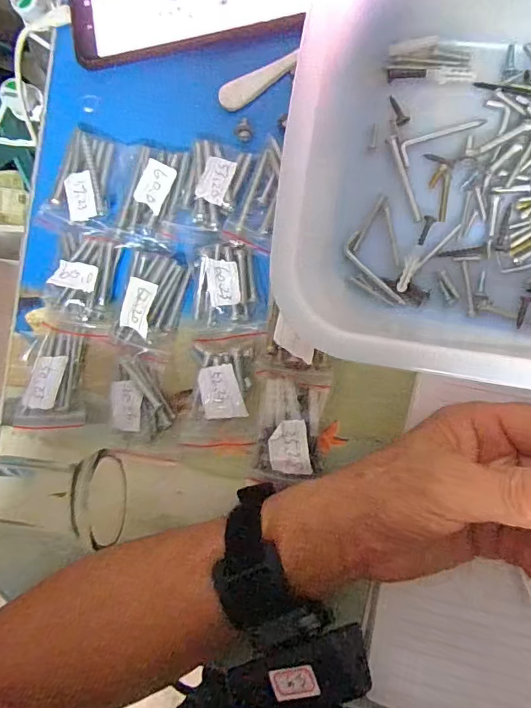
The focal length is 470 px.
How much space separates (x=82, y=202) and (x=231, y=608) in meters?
0.245

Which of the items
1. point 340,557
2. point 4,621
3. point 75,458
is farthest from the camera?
point 75,458

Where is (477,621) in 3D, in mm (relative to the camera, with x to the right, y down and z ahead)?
(119, 148, 274)

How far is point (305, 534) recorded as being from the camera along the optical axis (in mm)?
244

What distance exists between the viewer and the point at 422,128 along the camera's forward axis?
0.259 metres

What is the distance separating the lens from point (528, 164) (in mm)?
250

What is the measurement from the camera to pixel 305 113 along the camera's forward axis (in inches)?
8.19

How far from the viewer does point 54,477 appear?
0.321 metres

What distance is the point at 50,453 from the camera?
1.043ft

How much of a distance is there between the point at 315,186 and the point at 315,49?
6.9cm

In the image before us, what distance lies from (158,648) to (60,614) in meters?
0.054

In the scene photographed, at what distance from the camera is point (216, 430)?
11.33 inches

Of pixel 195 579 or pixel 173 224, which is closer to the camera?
pixel 195 579

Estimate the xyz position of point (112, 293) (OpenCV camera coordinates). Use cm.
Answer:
(-9.5, -3.8, 29.3)

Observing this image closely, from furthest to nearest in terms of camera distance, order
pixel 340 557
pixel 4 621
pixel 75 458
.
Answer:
1. pixel 75 458
2. pixel 4 621
3. pixel 340 557

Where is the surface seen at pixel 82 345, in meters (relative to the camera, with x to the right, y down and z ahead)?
(-0.115, -0.006, 0.299)

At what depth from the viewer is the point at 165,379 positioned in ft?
0.963

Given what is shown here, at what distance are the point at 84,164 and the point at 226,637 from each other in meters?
0.283

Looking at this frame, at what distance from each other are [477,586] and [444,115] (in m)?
0.266

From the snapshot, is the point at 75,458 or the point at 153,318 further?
the point at 75,458

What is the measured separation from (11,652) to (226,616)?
110 millimetres

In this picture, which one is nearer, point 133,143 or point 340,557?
point 340,557

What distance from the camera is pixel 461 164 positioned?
258 millimetres
